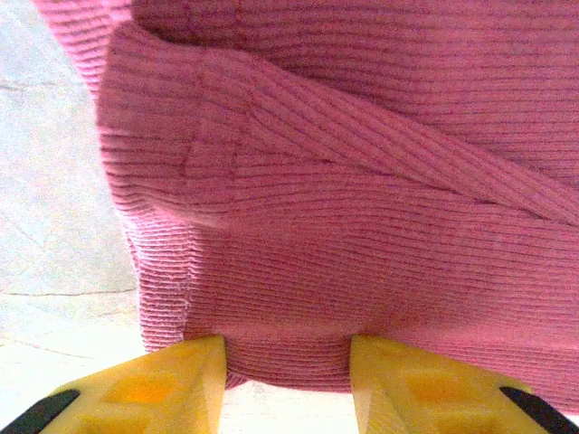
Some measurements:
### Give me the range from the camera to pixel (124, 149). (Unit: inches) Return JSON.
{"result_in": 2.4}

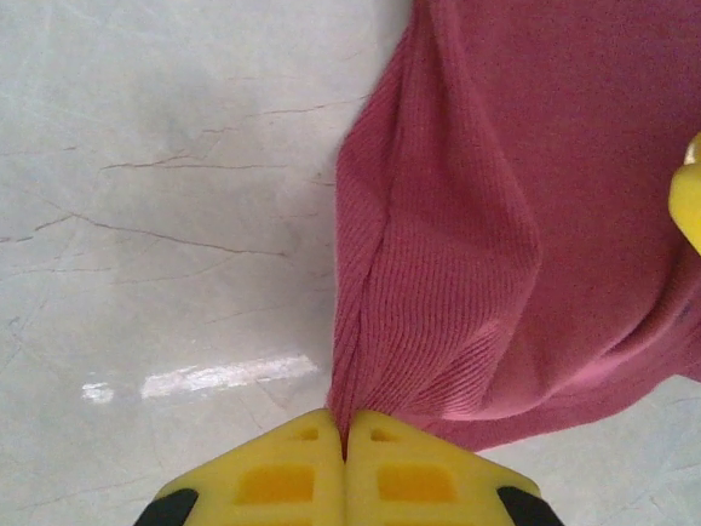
### Give me the range from the camera to pixel (563, 36). (Unit: inches) Return JSON.
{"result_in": 6.0}

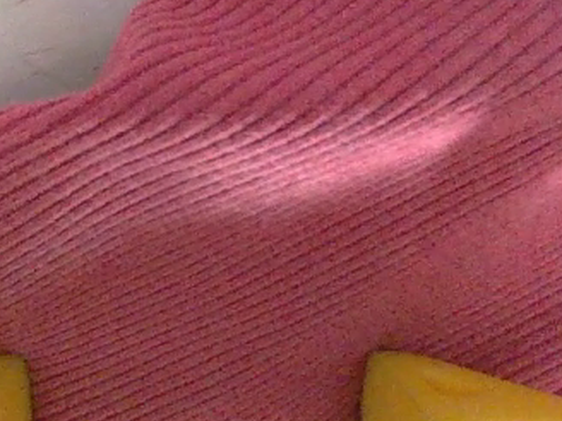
### Give me the range from the camera to pixel (336, 291). (Unit: inches) Return JSON.
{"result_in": 3.5}

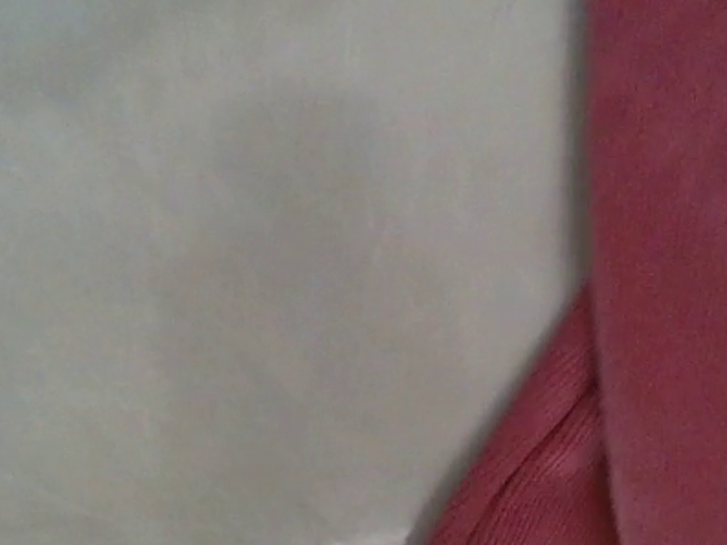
### Give me the range from the camera to pixel (705, 294). (Unit: inches) Return JSON.
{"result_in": 5.8}

